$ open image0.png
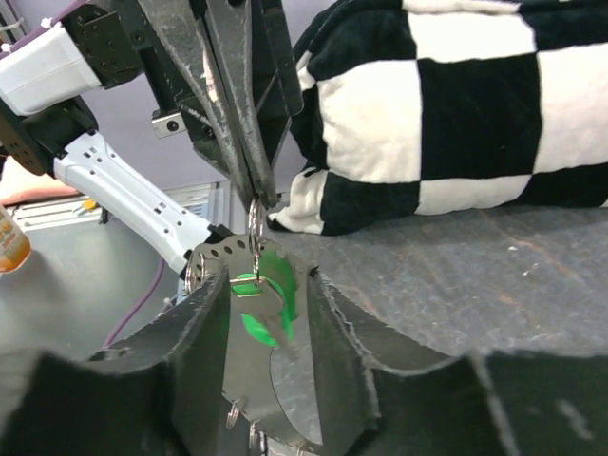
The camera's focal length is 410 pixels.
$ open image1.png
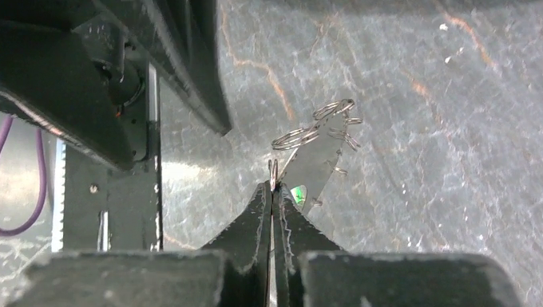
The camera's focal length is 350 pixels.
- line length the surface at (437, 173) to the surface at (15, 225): 509 mm
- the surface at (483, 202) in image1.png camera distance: 402 mm
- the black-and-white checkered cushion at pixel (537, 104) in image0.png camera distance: 533 mm
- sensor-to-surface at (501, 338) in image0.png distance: 532 mm
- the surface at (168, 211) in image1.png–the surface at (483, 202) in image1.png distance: 374 mm
